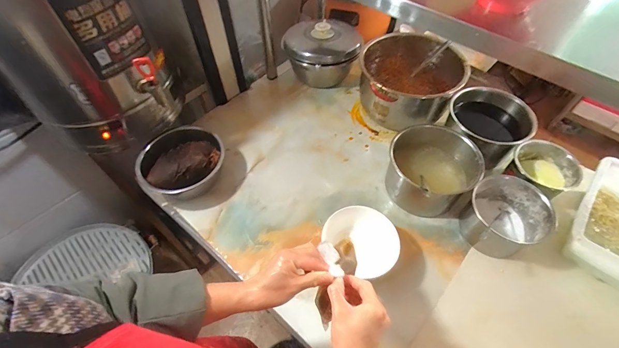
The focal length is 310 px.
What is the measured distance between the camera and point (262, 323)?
4.490 feet

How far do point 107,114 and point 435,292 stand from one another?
835 millimetres

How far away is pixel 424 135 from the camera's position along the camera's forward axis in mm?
773

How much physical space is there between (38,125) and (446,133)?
3.588 feet

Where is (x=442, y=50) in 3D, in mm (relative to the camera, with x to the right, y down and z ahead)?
(392, -364, 906)

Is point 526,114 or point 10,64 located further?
point 526,114

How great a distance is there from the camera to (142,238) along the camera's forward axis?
116.4 cm

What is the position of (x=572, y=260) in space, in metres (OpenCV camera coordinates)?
(0.588, 0.192, 0.687)

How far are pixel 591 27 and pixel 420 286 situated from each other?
213.1 cm

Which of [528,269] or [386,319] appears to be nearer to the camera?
[386,319]

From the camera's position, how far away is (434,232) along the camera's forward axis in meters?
0.723

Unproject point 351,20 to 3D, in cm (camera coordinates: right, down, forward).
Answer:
(15.4, -56.5, 113.7)

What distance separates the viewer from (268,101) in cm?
102.4

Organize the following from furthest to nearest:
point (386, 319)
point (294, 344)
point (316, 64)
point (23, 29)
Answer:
point (294, 344)
point (316, 64)
point (23, 29)
point (386, 319)

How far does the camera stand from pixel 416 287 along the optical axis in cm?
64.8

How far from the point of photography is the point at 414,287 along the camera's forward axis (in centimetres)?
64.9

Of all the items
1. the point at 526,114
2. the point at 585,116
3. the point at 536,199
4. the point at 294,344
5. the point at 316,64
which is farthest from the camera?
the point at 585,116

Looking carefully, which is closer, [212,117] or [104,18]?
[104,18]

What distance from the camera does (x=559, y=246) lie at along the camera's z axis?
71.5 cm

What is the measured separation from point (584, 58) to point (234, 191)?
7.433 feet

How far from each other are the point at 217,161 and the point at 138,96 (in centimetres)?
22.4

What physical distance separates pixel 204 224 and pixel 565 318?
81.5 centimetres

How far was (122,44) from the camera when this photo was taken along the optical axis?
61.1cm
